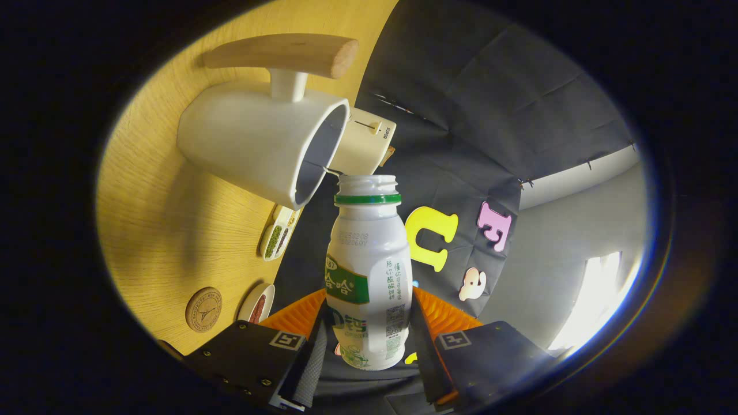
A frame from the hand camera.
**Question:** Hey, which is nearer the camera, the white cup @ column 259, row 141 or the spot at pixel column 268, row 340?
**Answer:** spot at pixel column 268, row 340

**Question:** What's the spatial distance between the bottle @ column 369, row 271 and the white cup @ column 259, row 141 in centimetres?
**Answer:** 10.8

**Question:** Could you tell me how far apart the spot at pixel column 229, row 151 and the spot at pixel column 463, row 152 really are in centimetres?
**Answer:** 138.4

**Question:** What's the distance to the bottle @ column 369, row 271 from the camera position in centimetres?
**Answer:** 9.6

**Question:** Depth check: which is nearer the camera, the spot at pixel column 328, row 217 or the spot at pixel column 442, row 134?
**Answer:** spot at pixel column 328, row 217

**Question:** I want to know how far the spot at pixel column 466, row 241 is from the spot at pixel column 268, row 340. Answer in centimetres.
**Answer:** 118.2

